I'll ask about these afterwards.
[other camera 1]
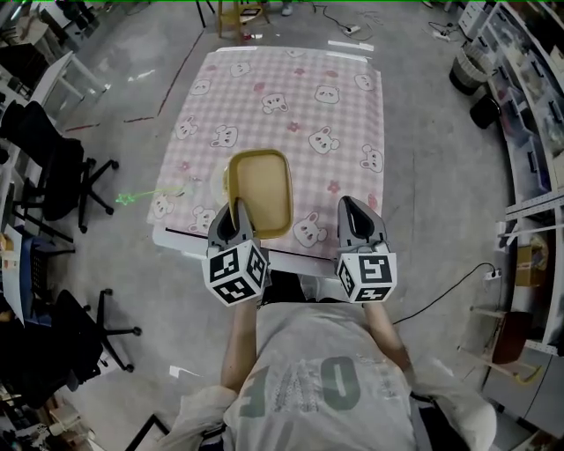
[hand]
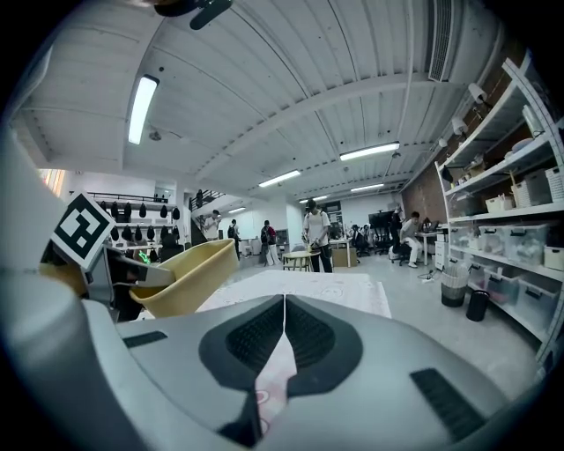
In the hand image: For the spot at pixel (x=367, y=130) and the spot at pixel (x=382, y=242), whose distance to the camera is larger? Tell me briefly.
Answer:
the spot at pixel (x=382, y=242)
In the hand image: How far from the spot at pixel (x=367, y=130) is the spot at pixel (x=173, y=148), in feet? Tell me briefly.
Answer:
Around 13.0ft.
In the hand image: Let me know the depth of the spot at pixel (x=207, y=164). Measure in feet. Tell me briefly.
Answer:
Maybe 9.3ft.
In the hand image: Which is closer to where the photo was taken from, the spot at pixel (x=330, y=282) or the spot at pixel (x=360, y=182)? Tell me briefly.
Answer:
The spot at pixel (x=330, y=282) is the nearer one.
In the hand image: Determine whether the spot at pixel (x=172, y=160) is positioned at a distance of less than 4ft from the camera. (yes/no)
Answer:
no
